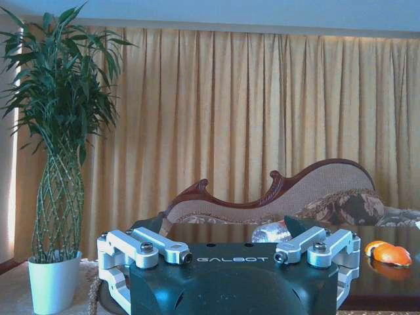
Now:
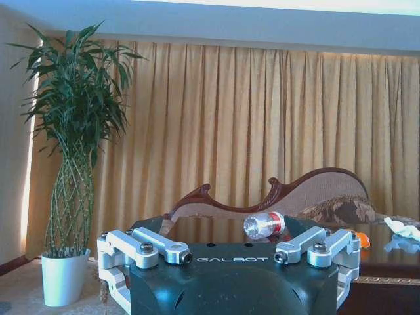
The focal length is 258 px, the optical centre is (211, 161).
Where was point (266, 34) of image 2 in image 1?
[264, 17]
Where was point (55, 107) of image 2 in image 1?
[35, 99]
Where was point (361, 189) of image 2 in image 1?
[367, 181]
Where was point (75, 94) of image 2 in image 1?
[57, 85]
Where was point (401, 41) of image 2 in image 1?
[408, 22]
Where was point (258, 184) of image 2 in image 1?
[258, 177]
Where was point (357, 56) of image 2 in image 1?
[361, 39]
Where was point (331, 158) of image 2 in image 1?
[334, 148]
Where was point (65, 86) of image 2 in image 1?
[46, 76]
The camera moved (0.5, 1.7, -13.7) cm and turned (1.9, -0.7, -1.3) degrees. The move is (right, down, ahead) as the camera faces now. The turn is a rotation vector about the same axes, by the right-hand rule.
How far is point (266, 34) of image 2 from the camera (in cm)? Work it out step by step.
Match in image 1: (264, 17)
Lens distortion: small
Without the rotation = (264, 17) rotated by (-1.9, 0.7, 1.3) degrees = (269, 29)
Disparity in y = 29 - 34 = -5 px, too small to triangulate
Depth ≈ 245.2 cm
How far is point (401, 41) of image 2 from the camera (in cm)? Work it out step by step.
Match in image 1: (408, 22)
Lens distortion: small
Without the rotation = (408, 22) rotated by (-1.9, 0.7, 1.3) degrees = (413, 36)
Disparity in x = 413 - 401 = 12 px
Pixels from centre = 413 - 211 = 202 px
Depth = (focal length · move right - pixels from centre · move ahead) / disparity = (258 · 0.5 - 202 · (-13.7)) / 12 = (129 - (-2767.4)) / 12 = 2896.4 / 12 = 241.4 cm
